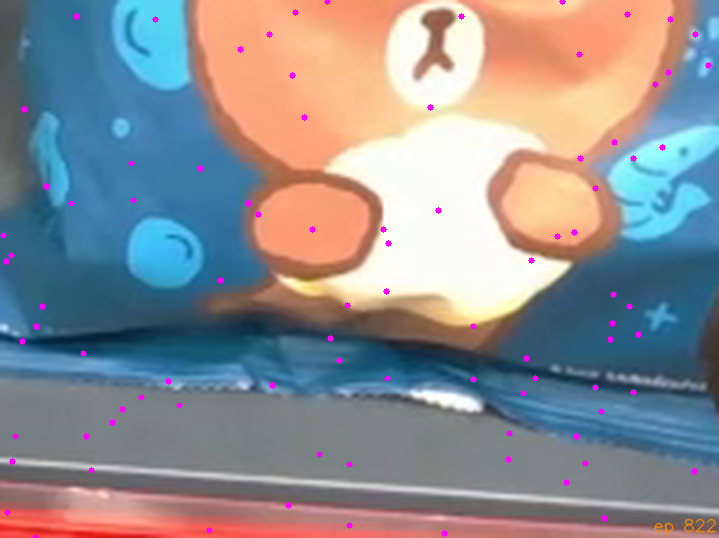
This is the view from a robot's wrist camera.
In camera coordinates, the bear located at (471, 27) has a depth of 18.2 cm.
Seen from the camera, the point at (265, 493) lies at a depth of 21.1 cm.
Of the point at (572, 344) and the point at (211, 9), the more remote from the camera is the point at (572, 344).
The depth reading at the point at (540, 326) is 20.4 cm.
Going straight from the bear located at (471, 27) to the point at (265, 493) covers 8.7 cm.
